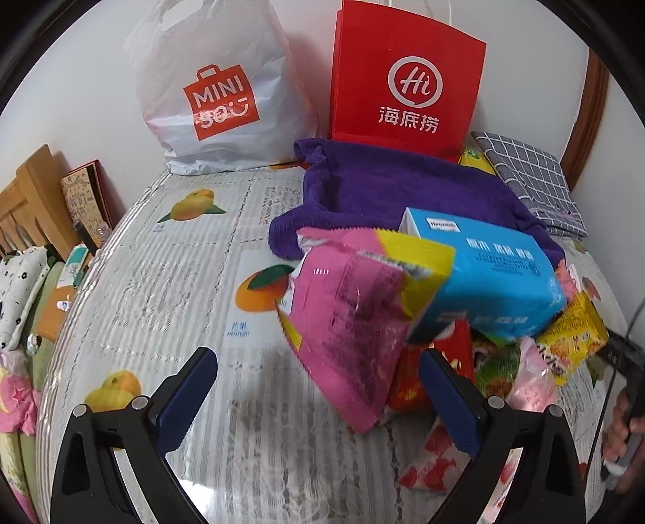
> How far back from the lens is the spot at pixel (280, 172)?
31.9cm
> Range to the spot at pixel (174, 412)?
6.6cm
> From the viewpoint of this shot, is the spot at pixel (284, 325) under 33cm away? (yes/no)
yes
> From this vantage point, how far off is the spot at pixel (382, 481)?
10.4cm
